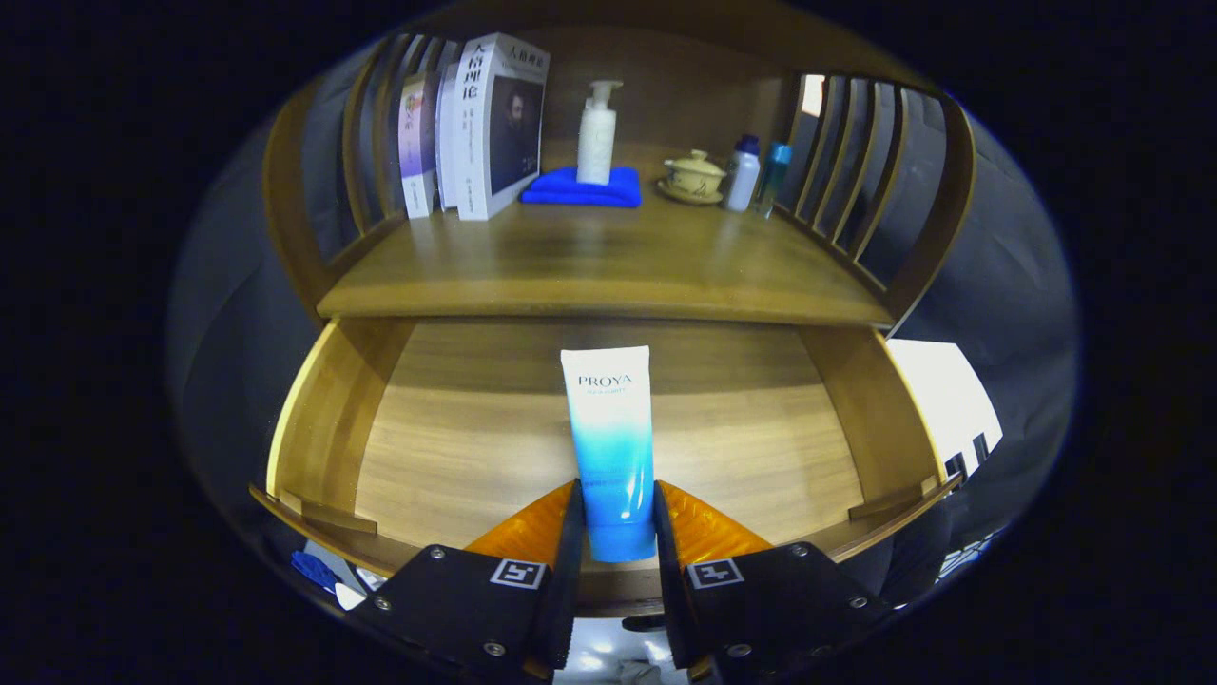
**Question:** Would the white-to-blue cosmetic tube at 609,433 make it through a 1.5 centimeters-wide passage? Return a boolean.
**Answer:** False

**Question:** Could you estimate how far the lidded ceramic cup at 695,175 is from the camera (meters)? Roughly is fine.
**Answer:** 0.31 meters.

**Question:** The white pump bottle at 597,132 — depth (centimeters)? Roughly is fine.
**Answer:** 27 centimeters.

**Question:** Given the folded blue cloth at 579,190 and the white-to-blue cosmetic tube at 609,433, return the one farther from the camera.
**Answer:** The folded blue cloth.

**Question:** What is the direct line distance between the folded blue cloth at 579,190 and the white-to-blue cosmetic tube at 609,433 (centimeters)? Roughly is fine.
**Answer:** 31 centimeters.

